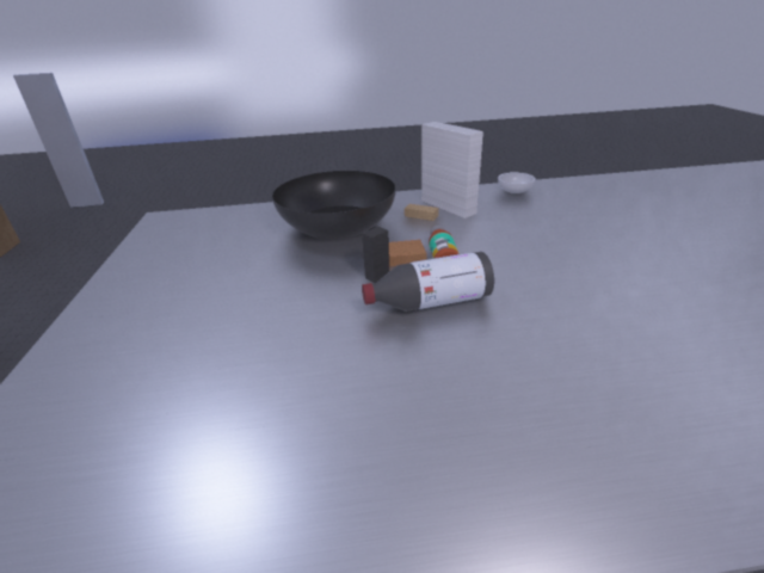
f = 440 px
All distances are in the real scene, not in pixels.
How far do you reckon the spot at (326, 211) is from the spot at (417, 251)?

About 29 centimetres

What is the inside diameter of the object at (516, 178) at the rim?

About 8 centimetres

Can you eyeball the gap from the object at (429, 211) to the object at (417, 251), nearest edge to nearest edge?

About 13 centimetres

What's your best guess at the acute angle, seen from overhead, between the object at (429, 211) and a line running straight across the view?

About 27 degrees

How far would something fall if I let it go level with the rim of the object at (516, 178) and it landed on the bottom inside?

About 3 centimetres

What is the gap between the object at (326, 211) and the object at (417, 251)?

About 5 centimetres

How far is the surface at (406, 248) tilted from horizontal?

About 1 degree

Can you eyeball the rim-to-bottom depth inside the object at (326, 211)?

About 7 centimetres

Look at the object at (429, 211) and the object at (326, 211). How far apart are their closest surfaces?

About 4 centimetres

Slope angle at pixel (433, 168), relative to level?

About 90 degrees

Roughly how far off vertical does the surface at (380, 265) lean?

About 0 degrees

